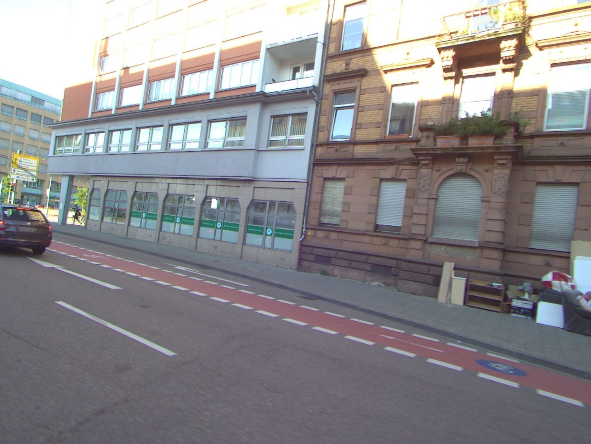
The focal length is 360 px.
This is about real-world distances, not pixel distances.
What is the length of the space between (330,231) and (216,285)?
669 centimetres

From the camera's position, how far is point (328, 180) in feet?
54.6

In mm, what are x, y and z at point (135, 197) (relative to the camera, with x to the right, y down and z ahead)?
(-10882, -1596, 24110)

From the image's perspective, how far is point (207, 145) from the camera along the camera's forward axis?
806 inches

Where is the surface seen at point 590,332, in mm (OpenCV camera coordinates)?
(7292, 2640, 9439)

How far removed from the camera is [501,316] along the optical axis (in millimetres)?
10728

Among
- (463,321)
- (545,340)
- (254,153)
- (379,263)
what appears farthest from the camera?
(254,153)

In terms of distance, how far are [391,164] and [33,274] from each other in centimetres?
1252

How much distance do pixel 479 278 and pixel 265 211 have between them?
34.0 ft

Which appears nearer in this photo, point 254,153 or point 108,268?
point 108,268

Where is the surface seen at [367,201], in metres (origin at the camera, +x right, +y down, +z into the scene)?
(2.97, -0.82, 15.42)

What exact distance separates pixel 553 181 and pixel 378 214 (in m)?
5.80

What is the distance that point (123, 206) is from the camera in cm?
2467

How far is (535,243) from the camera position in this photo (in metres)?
12.4

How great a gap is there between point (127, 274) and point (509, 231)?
40.4ft

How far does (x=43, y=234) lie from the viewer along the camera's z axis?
10.6 m

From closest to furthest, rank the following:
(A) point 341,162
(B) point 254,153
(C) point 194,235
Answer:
1. (A) point 341,162
2. (B) point 254,153
3. (C) point 194,235

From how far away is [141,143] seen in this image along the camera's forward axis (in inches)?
960

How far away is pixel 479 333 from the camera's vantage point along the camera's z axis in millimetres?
8398

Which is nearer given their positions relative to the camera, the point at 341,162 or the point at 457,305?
the point at 457,305

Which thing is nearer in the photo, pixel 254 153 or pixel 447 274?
pixel 447 274

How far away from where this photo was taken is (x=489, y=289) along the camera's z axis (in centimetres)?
1161

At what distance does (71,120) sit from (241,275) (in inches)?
981
